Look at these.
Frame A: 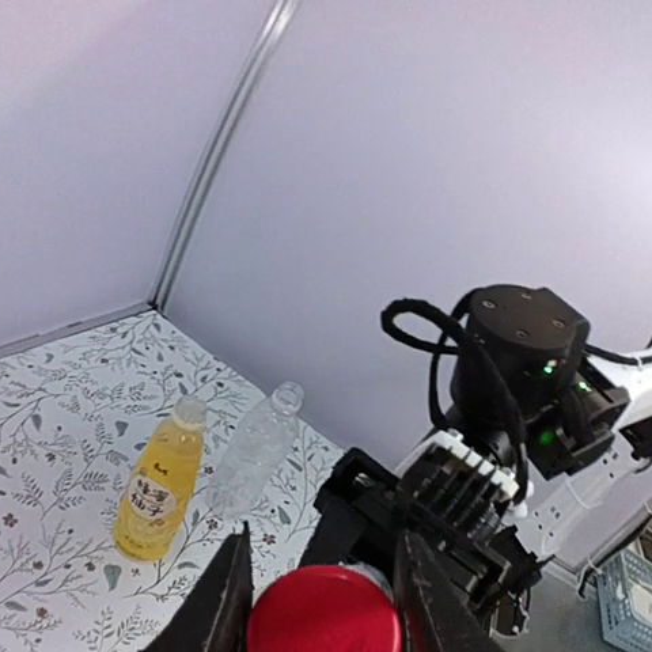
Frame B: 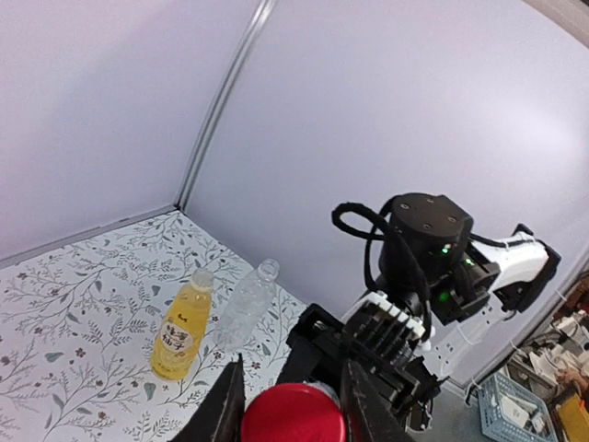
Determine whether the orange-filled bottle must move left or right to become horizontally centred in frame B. right
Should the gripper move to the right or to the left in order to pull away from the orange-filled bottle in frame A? right
